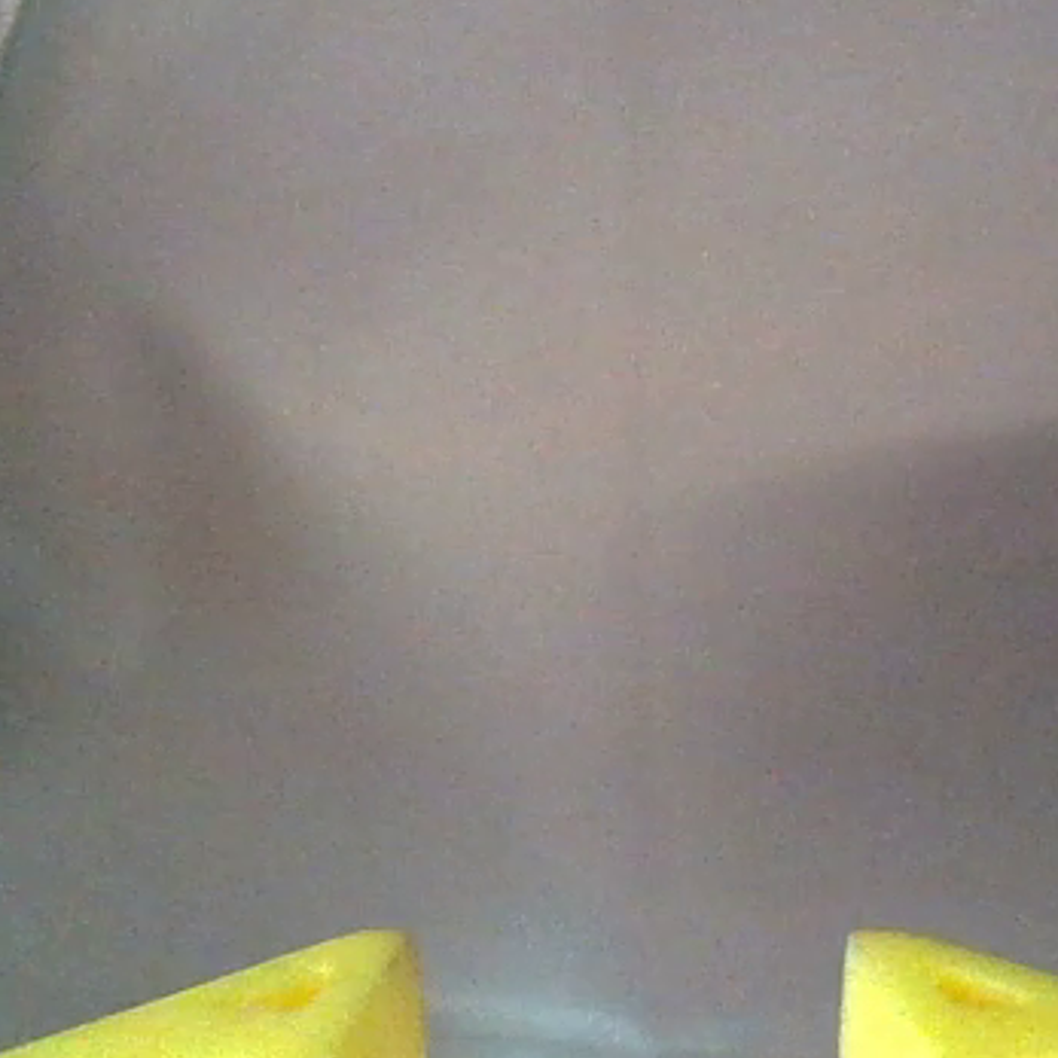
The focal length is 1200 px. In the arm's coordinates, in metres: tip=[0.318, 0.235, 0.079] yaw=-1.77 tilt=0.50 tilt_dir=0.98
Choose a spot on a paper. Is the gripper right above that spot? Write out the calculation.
Paper: at (718, 403)
Where the gripper would land: (871, 684)
Offset right in the image ≈ -0.021 m
Offset up in the image ≈ 0.034 m
Image right, in the arm's axes = (cos(yaw), sin(yaw)) = (cos(-1.77), sin(-1.77)) = (-0.198, -0.980)
Image up, in the arm's axes = (-sin(yaw), cos(yaw)) = (0.980, -0.198)
Move = offset right × image right + offset up × image up = -0.021 × (-0.198, -0.980) + 0.034 × (0.980, -0.198) = (0.037, 0.014) m
Target = tip + move = (0.318, 0.235) + (0.037, 0.014) = (0.355, 0.249) m
Distance to move = √(0.037² + 0.014²) = 0.040 m
Lined up (within 0.02 m)? 0.040 ≥ 0.02, so no
